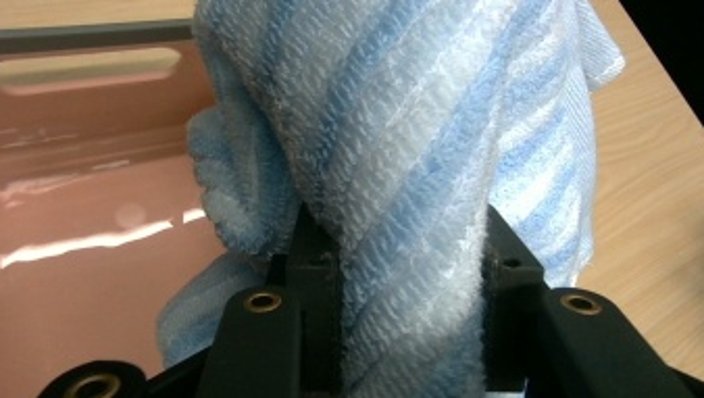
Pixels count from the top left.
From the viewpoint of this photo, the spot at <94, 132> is 26.6 cm away.
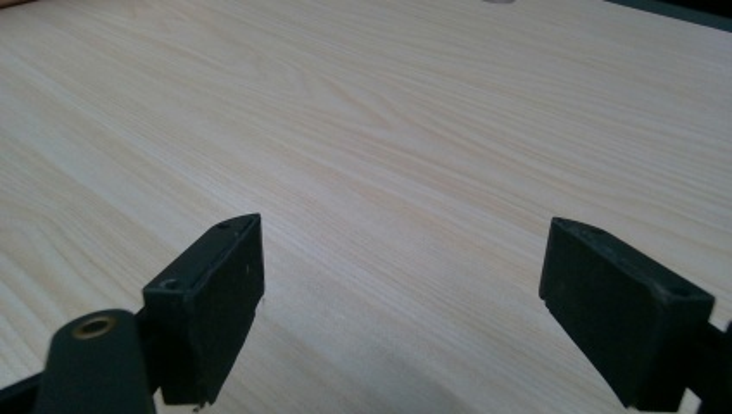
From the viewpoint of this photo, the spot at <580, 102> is 26.5 cm away.
